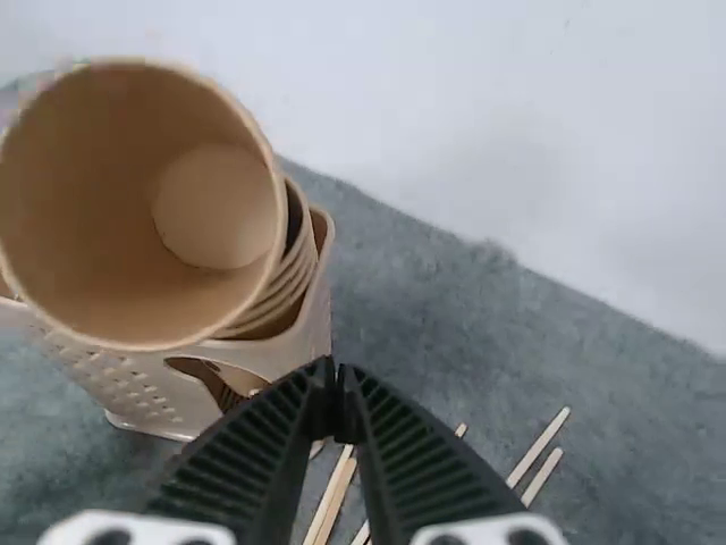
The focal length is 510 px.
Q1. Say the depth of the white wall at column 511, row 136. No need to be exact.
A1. 34 cm

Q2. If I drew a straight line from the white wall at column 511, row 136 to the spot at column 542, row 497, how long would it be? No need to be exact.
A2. 23 cm

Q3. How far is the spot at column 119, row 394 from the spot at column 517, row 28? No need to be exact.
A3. 29 cm

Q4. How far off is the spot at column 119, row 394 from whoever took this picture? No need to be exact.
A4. 27 cm

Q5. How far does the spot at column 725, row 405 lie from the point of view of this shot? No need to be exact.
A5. 33 cm

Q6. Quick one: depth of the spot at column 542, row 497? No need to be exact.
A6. 30 cm

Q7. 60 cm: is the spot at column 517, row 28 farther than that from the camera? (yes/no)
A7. no

